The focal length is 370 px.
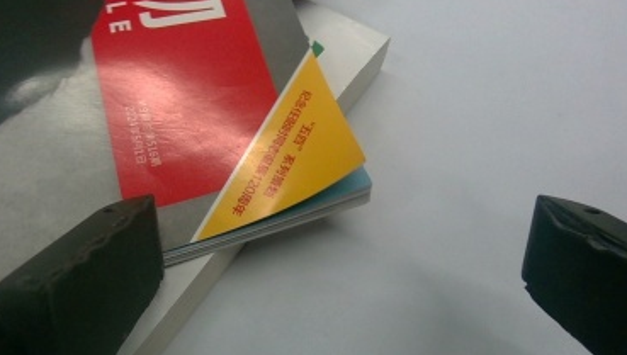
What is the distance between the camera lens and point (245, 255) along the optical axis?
119 millimetres

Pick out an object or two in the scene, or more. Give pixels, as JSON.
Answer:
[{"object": "red band", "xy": [179, 90]}]

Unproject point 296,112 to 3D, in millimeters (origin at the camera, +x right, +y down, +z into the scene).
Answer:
(-5, -20, 113)

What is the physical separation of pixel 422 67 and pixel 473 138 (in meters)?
0.040

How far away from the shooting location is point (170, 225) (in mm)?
97

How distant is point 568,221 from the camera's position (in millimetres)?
74

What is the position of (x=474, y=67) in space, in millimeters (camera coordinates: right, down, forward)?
(72, -49, 166)

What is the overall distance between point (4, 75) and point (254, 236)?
0.090 meters

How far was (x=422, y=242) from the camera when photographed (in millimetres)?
125

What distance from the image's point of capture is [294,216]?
0.104 metres

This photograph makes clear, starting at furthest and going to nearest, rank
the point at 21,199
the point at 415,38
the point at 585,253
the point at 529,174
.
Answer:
the point at 415,38
the point at 529,174
the point at 21,199
the point at 585,253

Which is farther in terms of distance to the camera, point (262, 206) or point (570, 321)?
point (262, 206)

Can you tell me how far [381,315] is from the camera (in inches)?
4.44

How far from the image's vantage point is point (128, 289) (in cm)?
7.1

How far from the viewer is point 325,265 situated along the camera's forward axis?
0.119m

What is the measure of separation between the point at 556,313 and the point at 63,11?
163 millimetres

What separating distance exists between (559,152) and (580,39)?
0.071 meters

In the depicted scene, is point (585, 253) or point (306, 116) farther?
point (306, 116)
